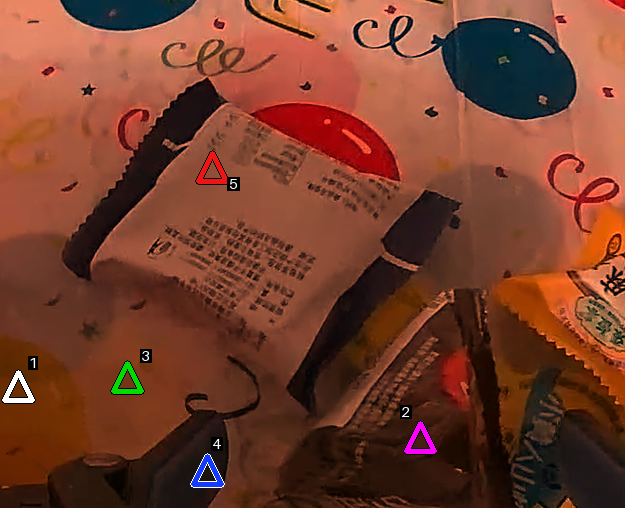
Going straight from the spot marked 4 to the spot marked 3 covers 5.4 cm.
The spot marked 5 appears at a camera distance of 17.8 cm.
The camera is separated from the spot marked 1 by 17.1 cm.
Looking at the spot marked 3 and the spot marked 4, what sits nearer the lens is the spot marked 4.
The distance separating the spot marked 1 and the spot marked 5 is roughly 7.8 cm.
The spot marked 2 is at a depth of 12.9 cm.
